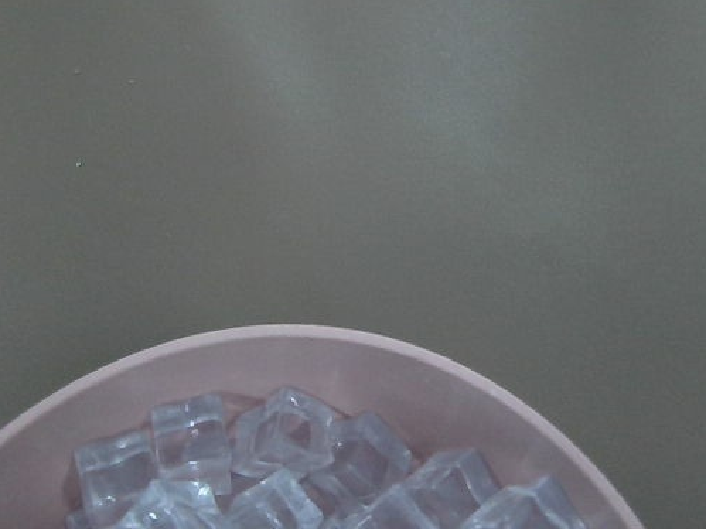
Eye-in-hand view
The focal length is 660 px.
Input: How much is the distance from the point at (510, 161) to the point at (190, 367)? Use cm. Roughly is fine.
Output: 20
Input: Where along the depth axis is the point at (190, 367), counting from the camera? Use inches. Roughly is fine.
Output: 7
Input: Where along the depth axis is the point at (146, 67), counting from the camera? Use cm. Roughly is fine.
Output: 34
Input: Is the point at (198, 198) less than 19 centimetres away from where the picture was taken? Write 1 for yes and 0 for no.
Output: 0
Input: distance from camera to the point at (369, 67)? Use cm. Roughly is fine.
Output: 34
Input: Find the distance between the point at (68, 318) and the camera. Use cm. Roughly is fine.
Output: 28
